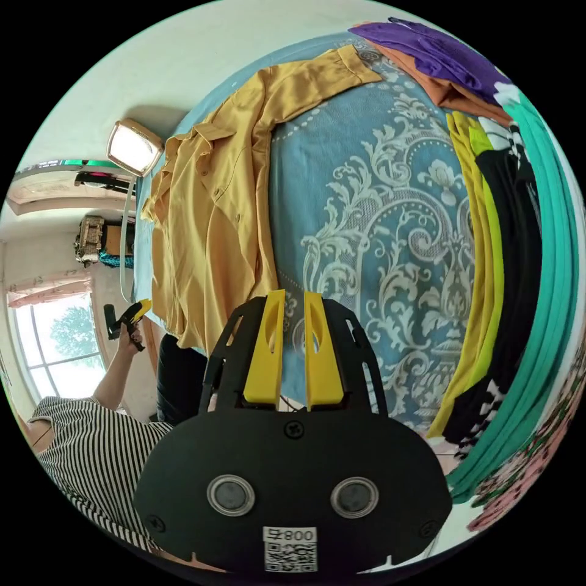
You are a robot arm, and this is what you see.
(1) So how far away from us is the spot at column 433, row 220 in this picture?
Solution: 14.3 centimetres or so.
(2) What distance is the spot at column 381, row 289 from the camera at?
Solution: That's 18.5 centimetres.
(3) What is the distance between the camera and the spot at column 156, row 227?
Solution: The depth is 54.1 centimetres.
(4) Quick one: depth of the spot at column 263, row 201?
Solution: Around 24.8 centimetres.
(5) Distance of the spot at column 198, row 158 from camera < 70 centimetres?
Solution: Yep
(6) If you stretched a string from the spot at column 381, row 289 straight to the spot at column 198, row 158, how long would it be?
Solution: It comes to 49.3 centimetres.
